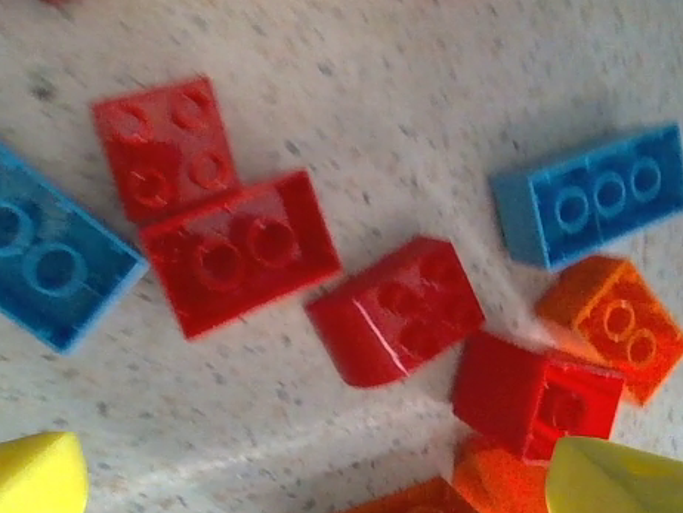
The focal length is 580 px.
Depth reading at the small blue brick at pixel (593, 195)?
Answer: 19.4 cm
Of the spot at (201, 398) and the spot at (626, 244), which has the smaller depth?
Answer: the spot at (201, 398)
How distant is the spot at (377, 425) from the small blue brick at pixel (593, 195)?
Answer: 10.6 cm
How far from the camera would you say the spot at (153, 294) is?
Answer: 16.8 cm
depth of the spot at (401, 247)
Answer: 19.3 cm
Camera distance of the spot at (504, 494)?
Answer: 19.5 cm
